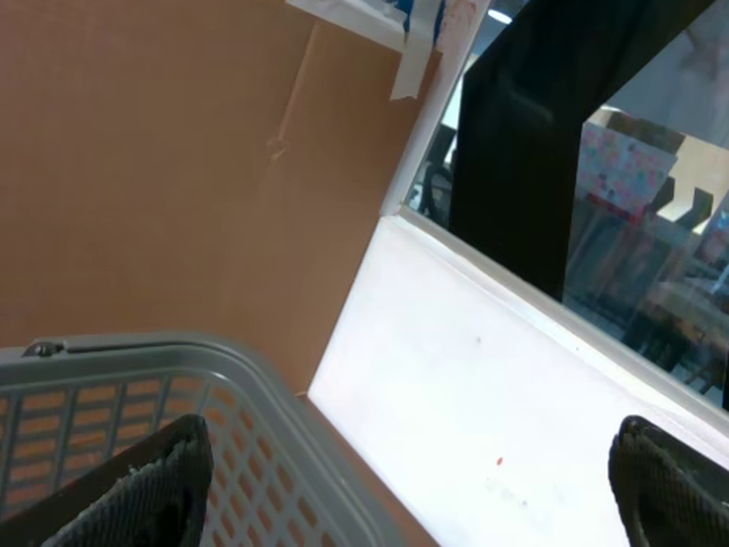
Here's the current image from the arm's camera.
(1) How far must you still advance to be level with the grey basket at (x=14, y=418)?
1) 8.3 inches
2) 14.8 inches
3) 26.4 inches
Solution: 1
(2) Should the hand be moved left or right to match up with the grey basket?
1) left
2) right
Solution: 1
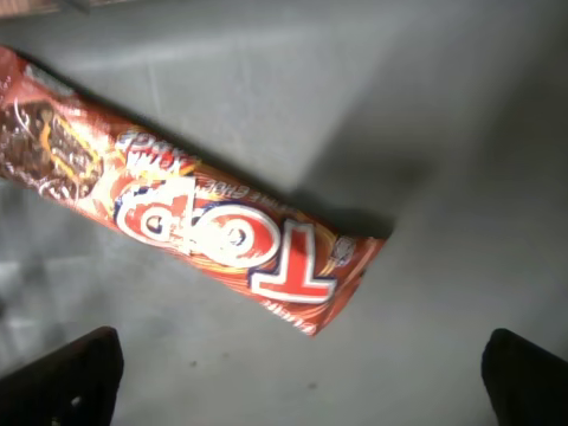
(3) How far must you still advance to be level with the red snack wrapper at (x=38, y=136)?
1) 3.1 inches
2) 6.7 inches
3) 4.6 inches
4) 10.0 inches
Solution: 1
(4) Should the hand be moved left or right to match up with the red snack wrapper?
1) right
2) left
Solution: 2
